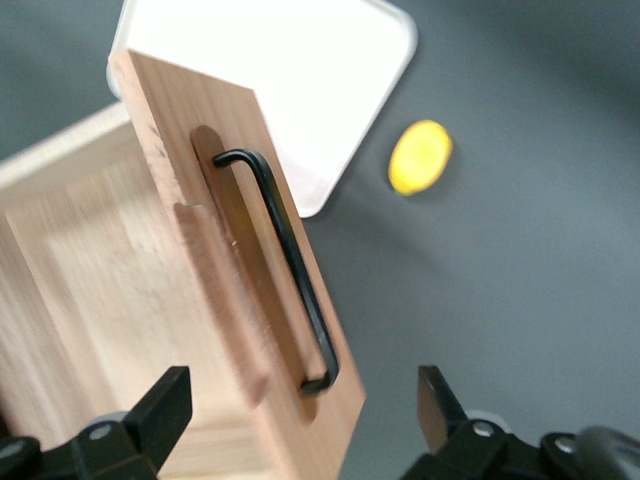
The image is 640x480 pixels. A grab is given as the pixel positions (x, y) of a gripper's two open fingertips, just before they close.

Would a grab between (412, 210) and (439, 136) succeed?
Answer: No

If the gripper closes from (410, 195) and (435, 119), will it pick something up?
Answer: Yes

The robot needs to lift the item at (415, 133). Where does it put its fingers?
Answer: [[390, 147], [451, 169]]

